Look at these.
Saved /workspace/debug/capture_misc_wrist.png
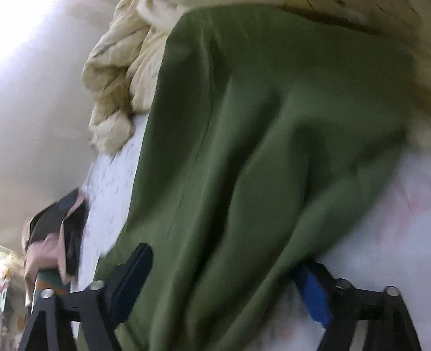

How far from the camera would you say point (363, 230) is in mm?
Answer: Its depth is about 78 mm.
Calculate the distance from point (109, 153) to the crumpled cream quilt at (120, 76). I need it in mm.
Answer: Estimated: 266 mm.
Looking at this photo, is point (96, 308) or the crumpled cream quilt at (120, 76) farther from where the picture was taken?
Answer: the crumpled cream quilt at (120, 76)
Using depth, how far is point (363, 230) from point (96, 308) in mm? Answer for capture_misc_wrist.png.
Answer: About 126 mm.
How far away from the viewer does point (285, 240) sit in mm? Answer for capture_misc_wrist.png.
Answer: 93 mm, roughly.
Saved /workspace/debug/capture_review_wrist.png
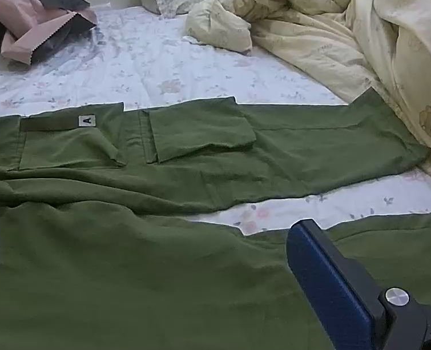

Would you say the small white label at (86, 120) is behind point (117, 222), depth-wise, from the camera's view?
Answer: Yes
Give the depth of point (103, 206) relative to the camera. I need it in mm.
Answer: Around 400 mm.
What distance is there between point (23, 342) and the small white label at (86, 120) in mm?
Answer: approx 404 mm
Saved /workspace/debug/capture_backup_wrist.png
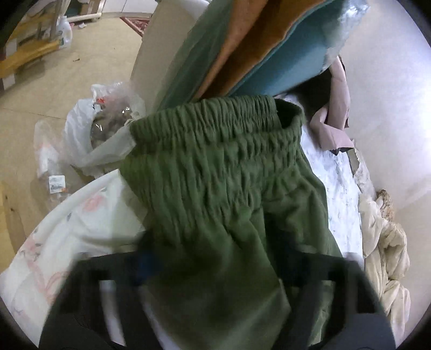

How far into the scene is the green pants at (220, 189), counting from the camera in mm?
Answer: 92 mm.
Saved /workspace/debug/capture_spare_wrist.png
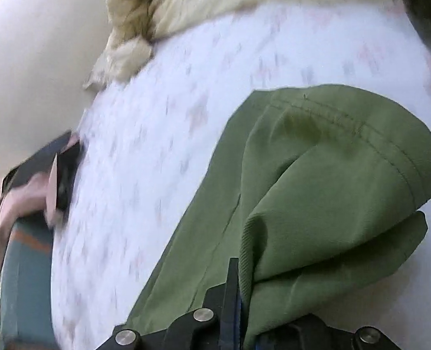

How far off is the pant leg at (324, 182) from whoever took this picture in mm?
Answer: Somewhere near 82 mm.
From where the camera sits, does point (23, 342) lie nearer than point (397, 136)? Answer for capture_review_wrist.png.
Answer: Yes
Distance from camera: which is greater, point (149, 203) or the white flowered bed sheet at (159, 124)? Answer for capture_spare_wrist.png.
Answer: That's the white flowered bed sheet at (159, 124).
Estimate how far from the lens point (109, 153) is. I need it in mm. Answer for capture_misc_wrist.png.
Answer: The depth is 609 mm.
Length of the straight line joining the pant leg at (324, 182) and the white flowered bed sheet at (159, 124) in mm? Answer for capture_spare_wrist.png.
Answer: About 389 mm apart.
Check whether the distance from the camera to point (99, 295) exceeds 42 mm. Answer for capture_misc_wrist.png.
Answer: Yes
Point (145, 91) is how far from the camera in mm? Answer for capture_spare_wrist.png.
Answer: 583 mm or so.
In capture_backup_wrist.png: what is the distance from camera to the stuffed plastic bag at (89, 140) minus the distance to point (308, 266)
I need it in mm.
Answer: 303 mm behind.
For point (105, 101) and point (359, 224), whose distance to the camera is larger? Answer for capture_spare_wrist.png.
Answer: Point (105, 101) sits farther back.
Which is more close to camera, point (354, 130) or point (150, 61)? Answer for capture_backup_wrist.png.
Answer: Point (150, 61) is the nearer one.
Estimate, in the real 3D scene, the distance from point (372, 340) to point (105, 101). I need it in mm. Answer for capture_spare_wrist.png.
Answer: It comes to 1105 mm.
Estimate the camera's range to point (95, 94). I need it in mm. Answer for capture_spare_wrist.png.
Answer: Close to 1335 mm.
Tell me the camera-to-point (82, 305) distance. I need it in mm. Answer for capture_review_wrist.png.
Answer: I'd estimate 309 mm.
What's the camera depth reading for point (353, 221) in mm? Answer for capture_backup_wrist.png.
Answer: Roughly 466 mm.
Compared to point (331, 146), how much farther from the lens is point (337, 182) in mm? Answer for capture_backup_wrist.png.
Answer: Point (337, 182) is 70 mm farther back.
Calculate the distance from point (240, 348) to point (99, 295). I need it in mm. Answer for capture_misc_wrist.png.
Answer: Straight line: 98 mm.
